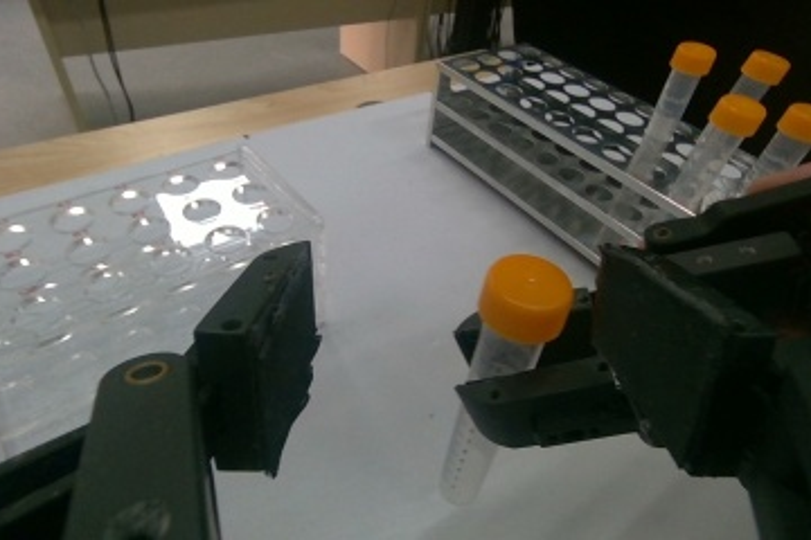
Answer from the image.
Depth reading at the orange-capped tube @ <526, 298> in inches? 4.4 inches
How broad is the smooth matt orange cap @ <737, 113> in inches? 0.8 inches
